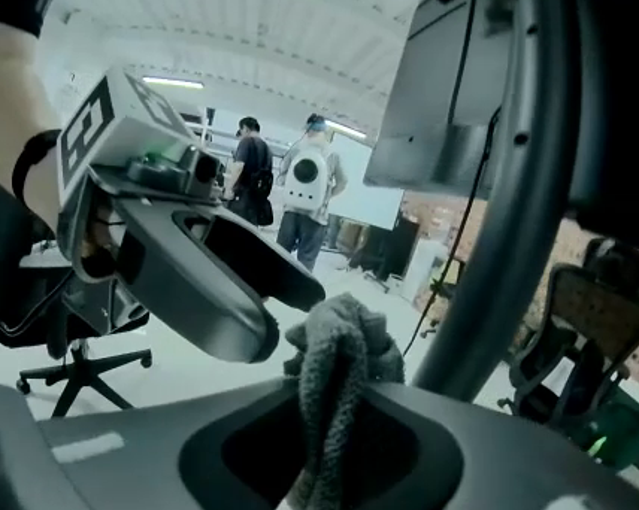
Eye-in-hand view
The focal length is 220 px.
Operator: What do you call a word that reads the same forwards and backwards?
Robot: A palindrome
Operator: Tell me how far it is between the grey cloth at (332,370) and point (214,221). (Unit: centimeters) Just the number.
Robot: 12.8
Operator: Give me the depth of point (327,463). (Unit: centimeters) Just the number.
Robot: 7.3
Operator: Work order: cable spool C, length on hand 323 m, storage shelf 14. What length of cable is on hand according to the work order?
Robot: The work order lists 323 m of cable on hand.
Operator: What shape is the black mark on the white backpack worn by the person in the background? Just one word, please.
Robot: Round
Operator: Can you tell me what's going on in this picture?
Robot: A gripper holds a crumpled grey cloth in a bright indoor room, with two people standing in the background and office chairs around.
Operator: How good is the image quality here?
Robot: Rather soft and slightly blurry
